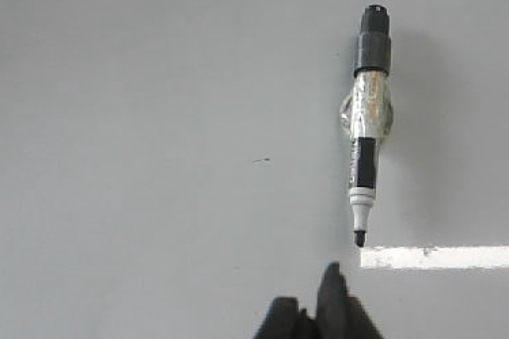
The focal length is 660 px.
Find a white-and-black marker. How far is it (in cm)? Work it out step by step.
Pixel: (367, 110)
Opposite edges: (366, 7), (366, 227)
Apparent span = 227 - 7 = 220 px
True span ≈ 12.3 cm
Distance from the camera = focal length * true span / apparent span = 660 * 12.3 / 220 = 36.9 cm
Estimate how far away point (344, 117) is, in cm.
37.6
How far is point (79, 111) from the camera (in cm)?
37.7
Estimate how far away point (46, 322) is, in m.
0.36
